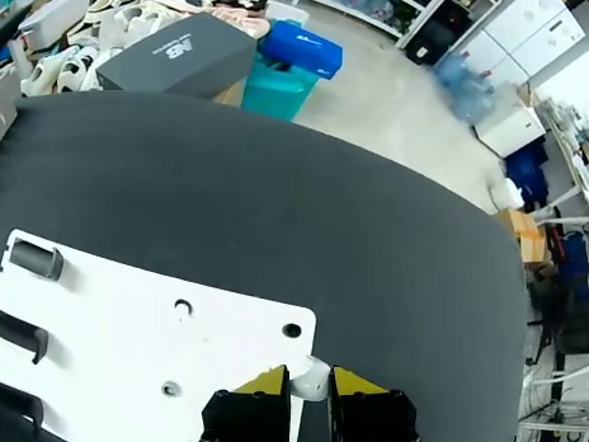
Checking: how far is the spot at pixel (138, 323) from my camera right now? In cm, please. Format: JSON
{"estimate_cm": 15.8}
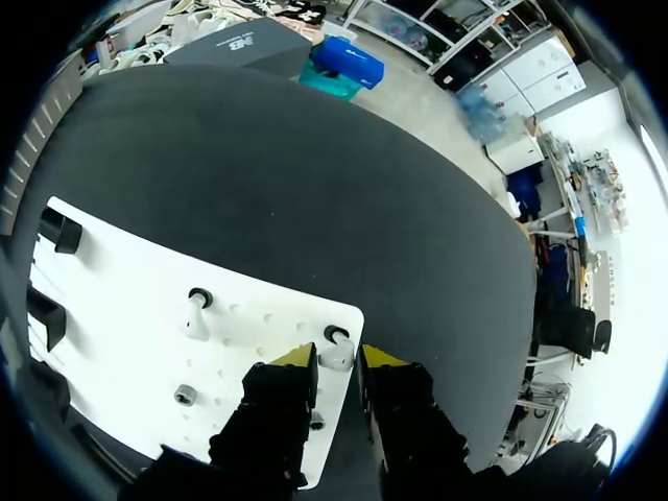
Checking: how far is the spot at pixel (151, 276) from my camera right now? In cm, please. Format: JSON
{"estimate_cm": 9.3}
